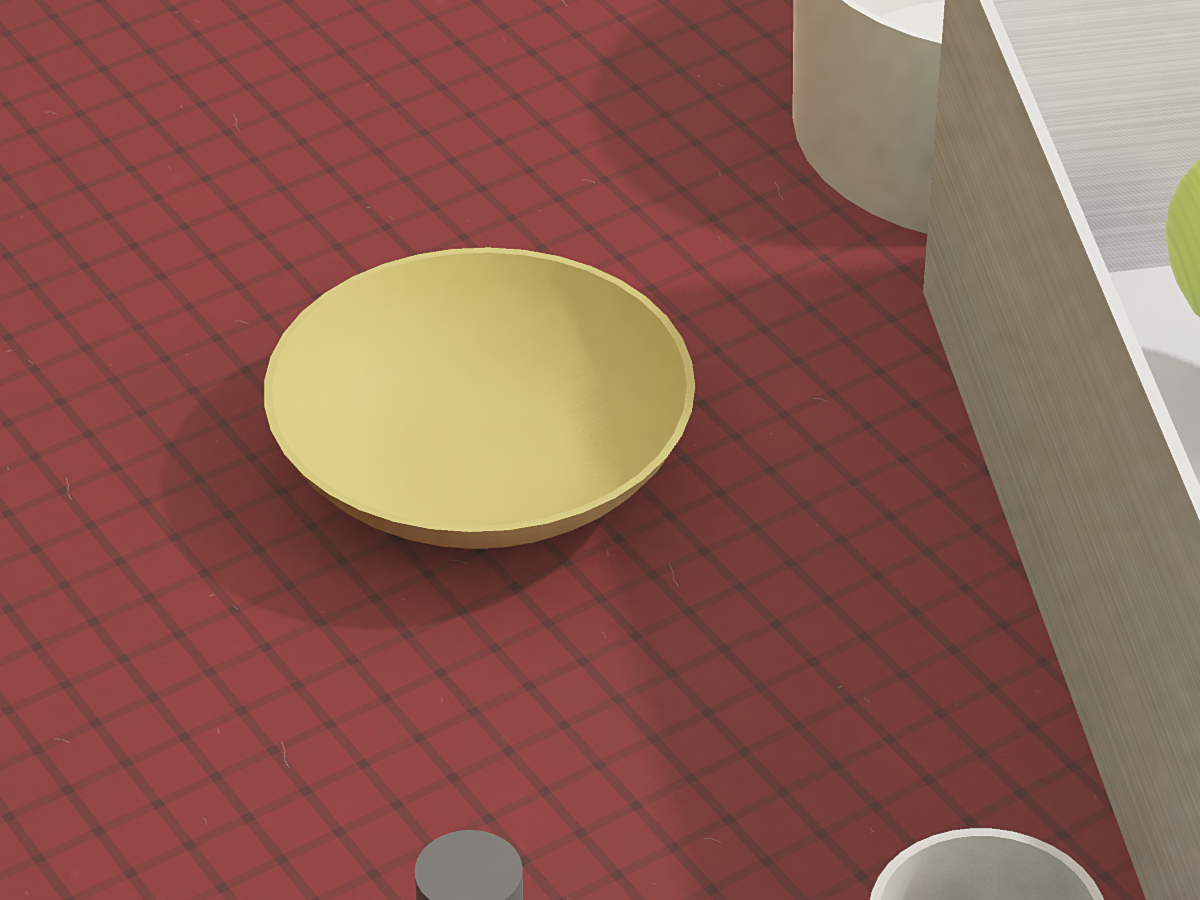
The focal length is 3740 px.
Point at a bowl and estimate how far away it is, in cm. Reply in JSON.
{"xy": [479, 395], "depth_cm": 141.1}
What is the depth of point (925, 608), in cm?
133.2
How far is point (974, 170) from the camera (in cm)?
135.3
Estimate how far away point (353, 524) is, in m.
1.364
